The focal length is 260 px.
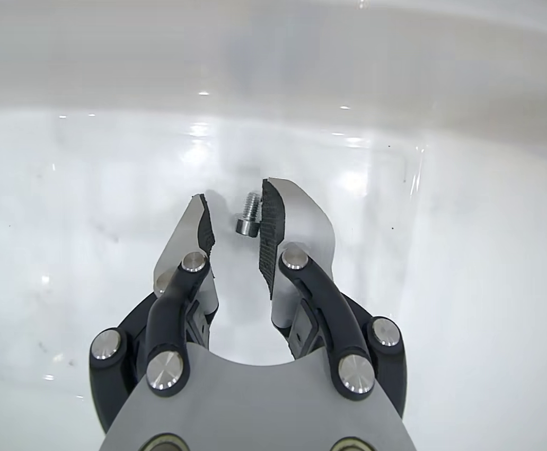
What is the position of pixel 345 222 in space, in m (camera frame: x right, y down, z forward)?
(0.037, -0.001, 0.138)

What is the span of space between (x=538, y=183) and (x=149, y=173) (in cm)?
22.0

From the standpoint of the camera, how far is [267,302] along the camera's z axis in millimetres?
149

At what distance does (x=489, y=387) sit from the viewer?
176 millimetres

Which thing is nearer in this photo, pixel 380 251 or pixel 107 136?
pixel 107 136

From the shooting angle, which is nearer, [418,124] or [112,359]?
[112,359]

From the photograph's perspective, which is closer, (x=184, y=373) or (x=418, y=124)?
(x=184, y=373)

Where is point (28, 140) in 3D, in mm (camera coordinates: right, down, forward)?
(-126, -43, 118)

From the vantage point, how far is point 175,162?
0.125m

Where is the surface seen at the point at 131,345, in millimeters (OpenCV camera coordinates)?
(-42, 35, 77)

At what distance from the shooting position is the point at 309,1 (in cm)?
10.6

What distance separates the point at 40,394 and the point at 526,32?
0.356 meters

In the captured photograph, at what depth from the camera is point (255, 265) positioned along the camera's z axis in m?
0.143

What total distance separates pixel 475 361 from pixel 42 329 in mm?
271

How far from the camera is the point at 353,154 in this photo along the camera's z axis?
12.8 cm

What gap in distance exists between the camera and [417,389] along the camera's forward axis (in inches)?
6.73

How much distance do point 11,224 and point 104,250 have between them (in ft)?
0.172

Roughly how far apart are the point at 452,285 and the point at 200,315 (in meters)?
0.146

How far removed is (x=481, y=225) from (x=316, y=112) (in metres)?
0.116

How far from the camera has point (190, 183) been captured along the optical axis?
0.128 meters

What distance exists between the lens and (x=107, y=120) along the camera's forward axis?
0.385ft
